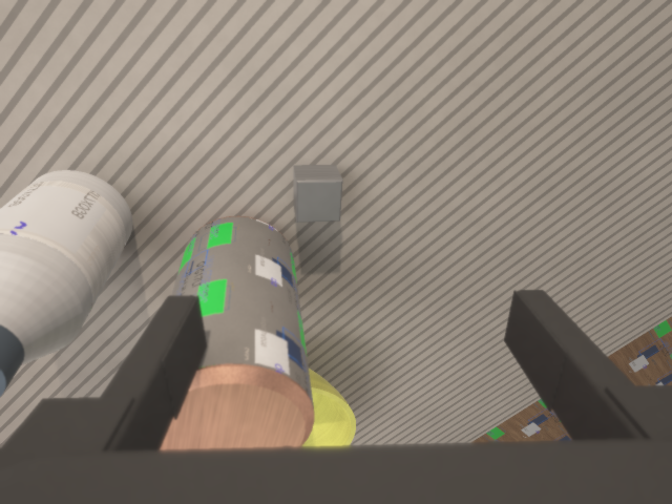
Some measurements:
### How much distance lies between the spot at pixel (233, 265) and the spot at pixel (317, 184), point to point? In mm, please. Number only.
59

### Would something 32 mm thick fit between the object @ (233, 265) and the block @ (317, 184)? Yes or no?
No

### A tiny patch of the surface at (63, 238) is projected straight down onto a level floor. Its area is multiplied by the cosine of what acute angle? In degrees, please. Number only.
90

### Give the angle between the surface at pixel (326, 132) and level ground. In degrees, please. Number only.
0

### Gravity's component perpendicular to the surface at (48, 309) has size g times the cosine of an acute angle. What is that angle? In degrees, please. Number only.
59

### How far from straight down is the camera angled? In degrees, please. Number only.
33

